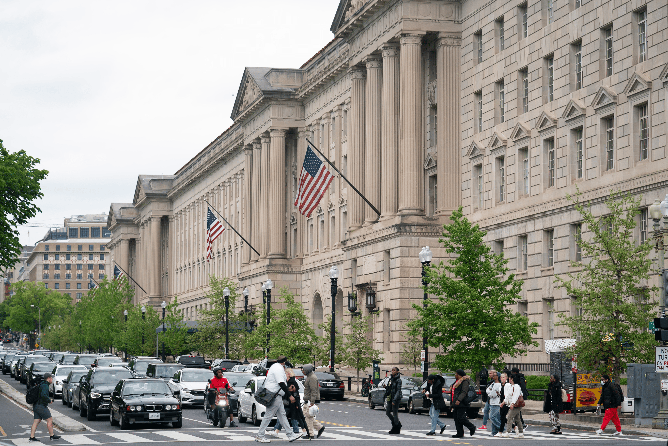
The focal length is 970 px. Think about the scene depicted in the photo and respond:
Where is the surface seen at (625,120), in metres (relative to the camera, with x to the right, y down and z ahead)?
(12.69, -4.46, 42.31)

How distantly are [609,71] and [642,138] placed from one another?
4.22m

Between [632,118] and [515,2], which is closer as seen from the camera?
[632,118]

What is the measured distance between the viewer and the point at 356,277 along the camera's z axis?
65.5 m

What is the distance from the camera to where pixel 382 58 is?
64.9 meters

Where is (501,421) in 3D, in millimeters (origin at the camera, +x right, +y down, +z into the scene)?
(4804, 5676, 27922)

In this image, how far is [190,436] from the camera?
89.4 feet

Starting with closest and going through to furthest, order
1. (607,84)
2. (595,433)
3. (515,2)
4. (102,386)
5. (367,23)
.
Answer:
1. (595,433)
2. (102,386)
3. (607,84)
4. (515,2)
5. (367,23)

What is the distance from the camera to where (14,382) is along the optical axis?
71.9 metres

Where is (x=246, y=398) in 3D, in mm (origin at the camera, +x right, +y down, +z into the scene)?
(-3058, 6089, 33844)

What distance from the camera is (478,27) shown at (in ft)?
186

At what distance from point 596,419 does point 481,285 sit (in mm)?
9584

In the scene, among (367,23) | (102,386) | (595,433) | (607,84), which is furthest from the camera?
(367,23)

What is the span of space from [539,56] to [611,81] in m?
6.73

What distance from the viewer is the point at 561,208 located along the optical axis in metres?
46.5

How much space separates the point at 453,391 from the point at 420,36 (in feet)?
118

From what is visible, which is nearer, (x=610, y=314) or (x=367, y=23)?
(x=610, y=314)

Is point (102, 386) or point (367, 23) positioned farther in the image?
point (367, 23)

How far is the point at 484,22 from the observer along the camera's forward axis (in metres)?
55.9

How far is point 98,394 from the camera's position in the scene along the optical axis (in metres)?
34.8

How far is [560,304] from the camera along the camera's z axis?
4653cm

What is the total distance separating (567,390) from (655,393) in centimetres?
572

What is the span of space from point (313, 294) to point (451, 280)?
128ft
